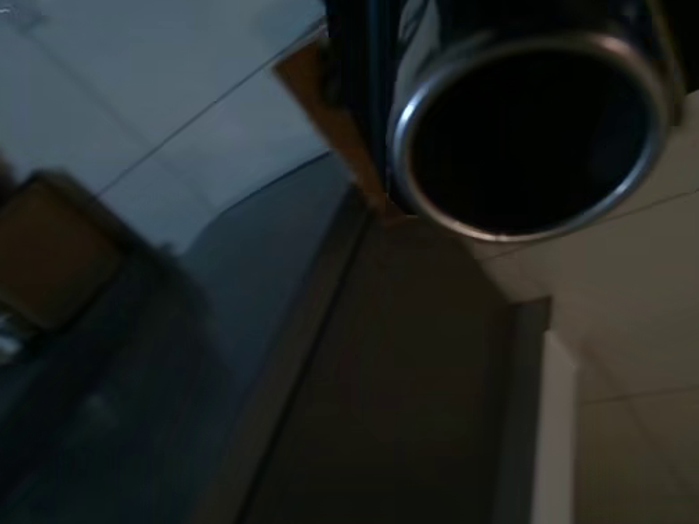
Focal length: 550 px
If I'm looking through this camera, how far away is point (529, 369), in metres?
1.016
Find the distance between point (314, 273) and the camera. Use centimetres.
72.2
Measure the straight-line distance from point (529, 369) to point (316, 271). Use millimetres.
515
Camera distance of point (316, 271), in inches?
28.7
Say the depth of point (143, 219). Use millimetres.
1321
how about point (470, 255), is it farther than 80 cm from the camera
yes
